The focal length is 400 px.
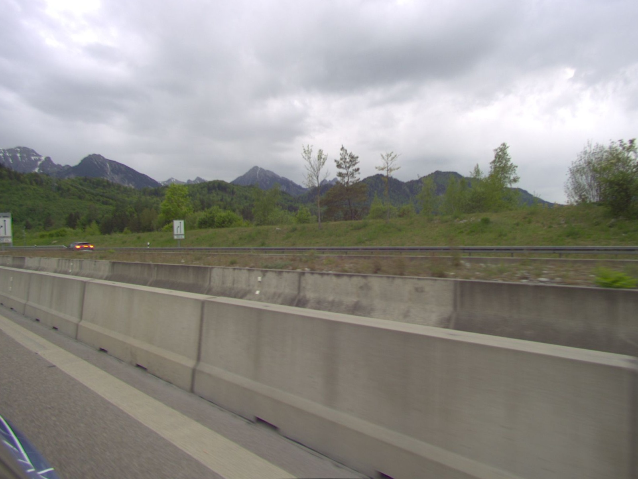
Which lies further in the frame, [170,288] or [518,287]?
[170,288]

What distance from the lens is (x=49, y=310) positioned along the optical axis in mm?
7448

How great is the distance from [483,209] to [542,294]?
30046mm

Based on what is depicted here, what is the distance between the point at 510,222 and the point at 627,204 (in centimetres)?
628

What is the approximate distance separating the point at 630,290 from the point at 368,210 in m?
39.7

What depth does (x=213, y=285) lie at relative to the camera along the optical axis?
10.7 meters

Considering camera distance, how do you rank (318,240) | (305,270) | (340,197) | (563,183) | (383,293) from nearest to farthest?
(383,293)
(305,270)
(563,183)
(318,240)
(340,197)

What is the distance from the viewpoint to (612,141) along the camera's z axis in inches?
1044

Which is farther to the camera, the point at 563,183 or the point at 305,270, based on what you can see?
the point at 563,183

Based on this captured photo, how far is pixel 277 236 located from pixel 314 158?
8572 millimetres

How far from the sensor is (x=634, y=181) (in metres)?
21.5

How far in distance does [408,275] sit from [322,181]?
30.8 metres

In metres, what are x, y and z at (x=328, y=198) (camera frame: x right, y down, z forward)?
(1.05, -4.23, 42.51)

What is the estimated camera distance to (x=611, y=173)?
23.0 m

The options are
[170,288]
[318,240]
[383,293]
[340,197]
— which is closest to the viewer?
[383,293]

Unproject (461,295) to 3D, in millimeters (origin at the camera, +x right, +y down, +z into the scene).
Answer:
(2198, 835, 6074)

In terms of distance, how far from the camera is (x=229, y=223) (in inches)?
2235

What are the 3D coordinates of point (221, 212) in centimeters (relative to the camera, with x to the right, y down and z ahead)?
(-1444, -392, 5944)

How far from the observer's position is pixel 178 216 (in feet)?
174

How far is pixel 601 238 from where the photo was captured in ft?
67.2

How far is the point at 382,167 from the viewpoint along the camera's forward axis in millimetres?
32877

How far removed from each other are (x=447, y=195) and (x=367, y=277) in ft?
94.2

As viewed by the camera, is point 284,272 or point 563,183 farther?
point 563,183
